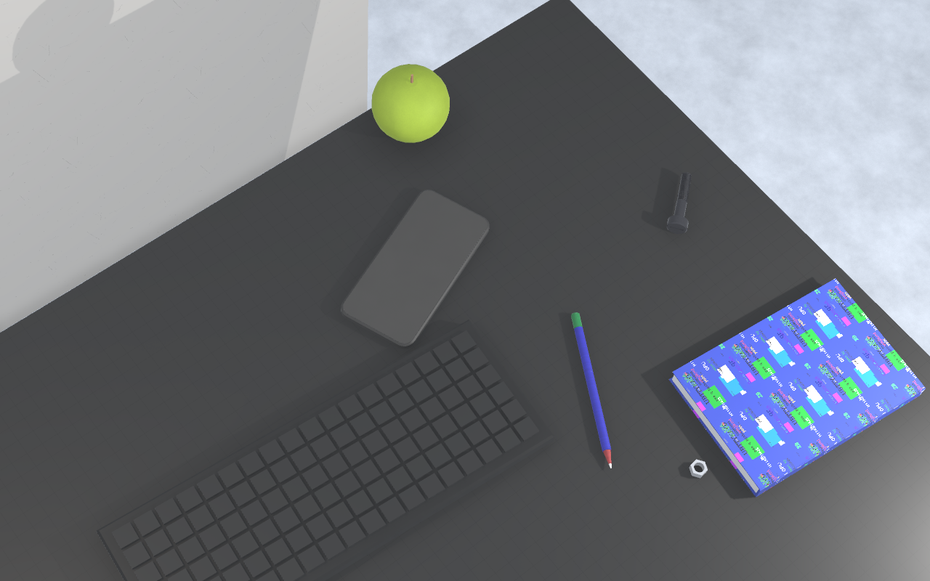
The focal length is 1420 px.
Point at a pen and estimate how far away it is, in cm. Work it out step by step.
Pixel: (591, 386)
Edges: (574, 312), (611, 468)
Size in the image = sqrt((611 - 574)^2 + (468 - 312)^2) = 160 px
Real size: about 14.5 cm
Depth = focal length * real size / size in the image = 1420 * 14.5 / 160 = 128.7 cm
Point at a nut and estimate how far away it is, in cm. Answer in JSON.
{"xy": [701, 465], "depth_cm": 120.4}
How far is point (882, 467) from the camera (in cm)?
121.8
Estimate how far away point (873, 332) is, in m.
1.26
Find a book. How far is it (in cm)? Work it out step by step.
Pixel: (795, 386)
Edges: (759, 323), (836, 447)
Size in the image = sqrt((836 - 759)^2 + (447 - 323)^2) = 146 px
Real size: about 12.7 cm
Depth = focal length * real size / size in the image = 1420 * 12.7 / 146 = 123.5 cm
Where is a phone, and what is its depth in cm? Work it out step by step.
Pixel: (415, 269)
Edges: (382, 246), (449, 290)
Size in the image = sqrt((449 - 382)^2 + (290 - 246)^2) = 80 px
Real size: about 7.4 cm
Depth = focal length * real size / size in the image = 1420 * 7.4 / 80 = 131.3 cm
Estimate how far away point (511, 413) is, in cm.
120.0
